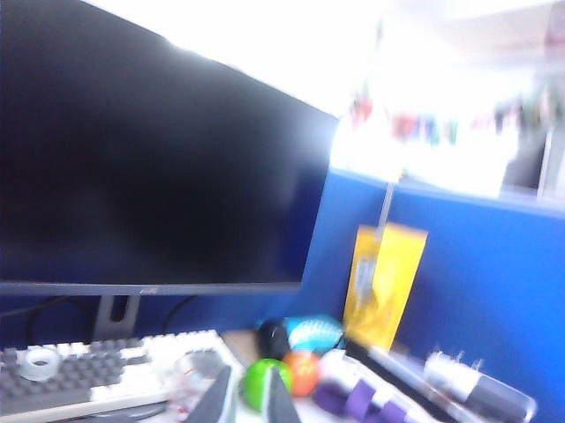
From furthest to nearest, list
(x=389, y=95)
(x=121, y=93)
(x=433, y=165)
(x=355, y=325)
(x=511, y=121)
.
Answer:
(x=389, y=95)
(x=433, y=165)
(x=511, y=121)
(x=355, y=325)
(x=121, y=93)

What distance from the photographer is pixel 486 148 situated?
2338mm

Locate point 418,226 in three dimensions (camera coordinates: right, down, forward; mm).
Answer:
(322, 34, 1011)

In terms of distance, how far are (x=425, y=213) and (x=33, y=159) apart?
2.717ft

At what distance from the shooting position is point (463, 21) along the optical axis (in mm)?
2804

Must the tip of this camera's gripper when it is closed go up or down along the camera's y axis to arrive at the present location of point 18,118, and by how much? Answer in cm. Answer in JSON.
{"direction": "up", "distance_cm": 14.6}

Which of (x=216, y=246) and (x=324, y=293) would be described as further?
(x=324, y=293)

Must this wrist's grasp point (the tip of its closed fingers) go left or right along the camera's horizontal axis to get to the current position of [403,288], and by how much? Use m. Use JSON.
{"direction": "right", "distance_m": 0.263}

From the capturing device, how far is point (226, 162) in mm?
635

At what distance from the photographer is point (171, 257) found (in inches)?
24.06

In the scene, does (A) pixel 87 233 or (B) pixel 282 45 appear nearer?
(A) pixel 87 233

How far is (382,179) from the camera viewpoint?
1067mm

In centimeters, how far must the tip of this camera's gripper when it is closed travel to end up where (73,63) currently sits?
50.9

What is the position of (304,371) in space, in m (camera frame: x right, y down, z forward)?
(0.024, 0.276, 0.696)

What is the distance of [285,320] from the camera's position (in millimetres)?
886

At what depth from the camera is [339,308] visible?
3.472 ft

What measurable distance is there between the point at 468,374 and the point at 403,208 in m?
0.459

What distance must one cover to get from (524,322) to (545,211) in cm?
22.3

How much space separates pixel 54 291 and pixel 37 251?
0.187ft

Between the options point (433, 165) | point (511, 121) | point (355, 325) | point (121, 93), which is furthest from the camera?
point (433, 165)

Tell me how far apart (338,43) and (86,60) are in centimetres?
234.5

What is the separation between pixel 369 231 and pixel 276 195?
1.362 feet

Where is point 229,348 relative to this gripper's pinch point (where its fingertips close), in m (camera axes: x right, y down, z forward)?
(-0.113, 0.235, 0.708)

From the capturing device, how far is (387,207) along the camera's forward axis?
1.086 metres

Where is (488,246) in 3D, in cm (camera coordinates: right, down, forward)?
(42.9, 7.3, 87.1)

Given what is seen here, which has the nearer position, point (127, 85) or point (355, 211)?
point (127, 85)

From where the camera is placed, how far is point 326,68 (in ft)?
8.374
